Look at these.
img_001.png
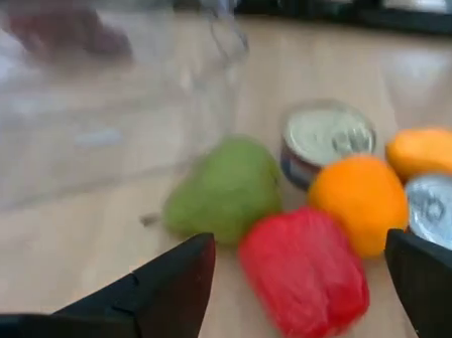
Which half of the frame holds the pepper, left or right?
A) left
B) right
B
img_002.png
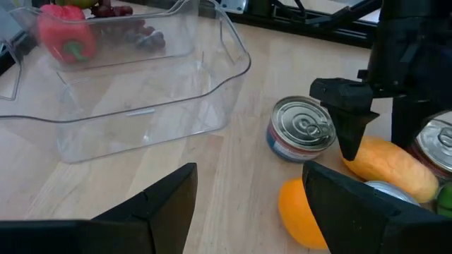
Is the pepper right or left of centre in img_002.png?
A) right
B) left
B
